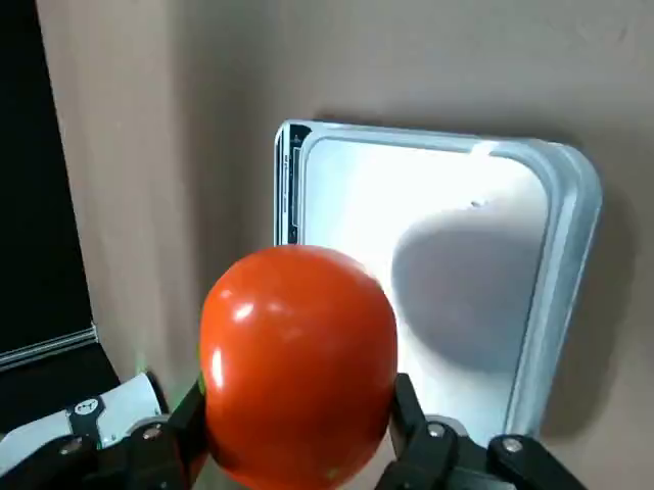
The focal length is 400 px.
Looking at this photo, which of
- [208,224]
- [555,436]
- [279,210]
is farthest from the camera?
[208,224]

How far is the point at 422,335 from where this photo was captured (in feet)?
0.618

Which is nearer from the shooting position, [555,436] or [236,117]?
[555,436]

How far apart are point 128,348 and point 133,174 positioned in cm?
48.3

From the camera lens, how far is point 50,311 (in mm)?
1195

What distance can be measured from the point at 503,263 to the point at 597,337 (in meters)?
0.057

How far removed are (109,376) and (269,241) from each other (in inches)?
42.36

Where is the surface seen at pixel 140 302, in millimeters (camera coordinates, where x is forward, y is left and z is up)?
(734, 350, -104)

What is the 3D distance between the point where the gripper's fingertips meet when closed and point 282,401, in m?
0.044

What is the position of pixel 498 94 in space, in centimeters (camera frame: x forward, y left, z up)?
(17.5, -7.6, 6.8)

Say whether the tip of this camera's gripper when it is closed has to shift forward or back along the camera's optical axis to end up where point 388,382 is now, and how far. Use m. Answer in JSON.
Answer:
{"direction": "back", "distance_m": 0.026}

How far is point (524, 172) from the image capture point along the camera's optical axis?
137 millimetres

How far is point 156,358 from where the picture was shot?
0.727 meters

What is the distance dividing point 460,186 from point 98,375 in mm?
1304

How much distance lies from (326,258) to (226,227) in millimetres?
293

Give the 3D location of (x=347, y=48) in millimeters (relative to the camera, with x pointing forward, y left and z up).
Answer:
(236, -12, 119)

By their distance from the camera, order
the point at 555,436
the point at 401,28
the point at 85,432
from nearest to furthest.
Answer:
the point at 555,436 → the point at 401,28 → the point at 85,432

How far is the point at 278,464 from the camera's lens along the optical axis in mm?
117

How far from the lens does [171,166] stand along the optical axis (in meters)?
0.487

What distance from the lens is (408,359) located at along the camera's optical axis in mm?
200

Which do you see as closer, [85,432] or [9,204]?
[85,432]

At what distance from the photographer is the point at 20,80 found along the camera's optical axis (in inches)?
38.75

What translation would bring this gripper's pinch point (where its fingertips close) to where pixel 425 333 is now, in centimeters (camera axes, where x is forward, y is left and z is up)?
(3.1, -5.4, 1.4)

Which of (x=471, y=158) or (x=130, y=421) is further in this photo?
(x=130, y=421)

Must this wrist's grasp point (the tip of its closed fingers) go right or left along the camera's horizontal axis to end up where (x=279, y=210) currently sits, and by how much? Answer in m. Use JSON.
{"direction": "left", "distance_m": 0.026}

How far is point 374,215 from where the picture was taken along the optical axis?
19.4 cm

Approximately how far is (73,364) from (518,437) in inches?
54.80
